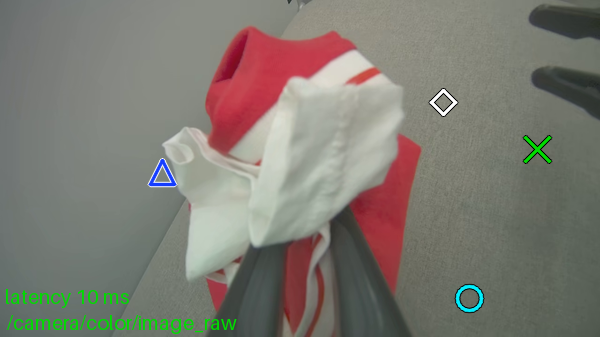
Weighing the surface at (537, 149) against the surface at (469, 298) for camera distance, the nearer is the surface at (469, 298).
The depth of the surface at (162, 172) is 49.0 centimetres.
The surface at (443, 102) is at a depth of 29.0 centimetres.
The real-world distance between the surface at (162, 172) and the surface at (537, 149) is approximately 61.7 centimetres.
